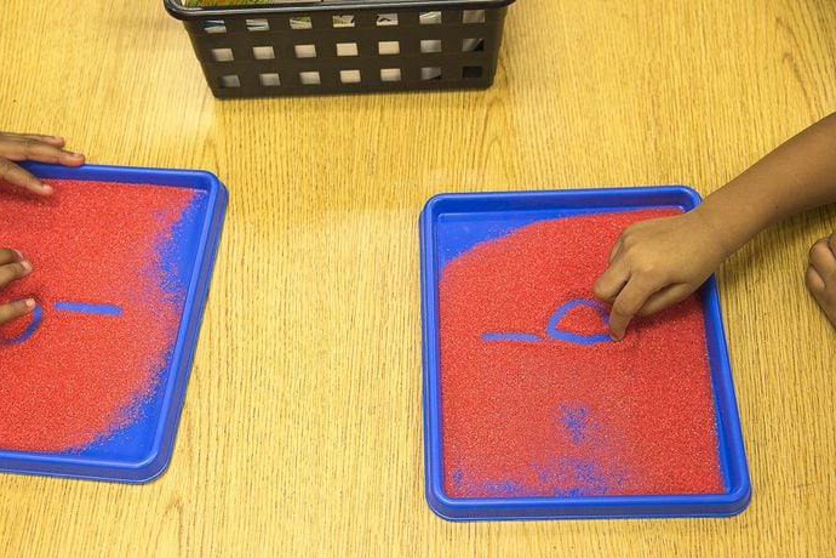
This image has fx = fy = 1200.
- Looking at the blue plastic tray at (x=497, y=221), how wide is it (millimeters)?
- 261 mm
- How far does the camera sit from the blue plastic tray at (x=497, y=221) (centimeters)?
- 100.5 cm
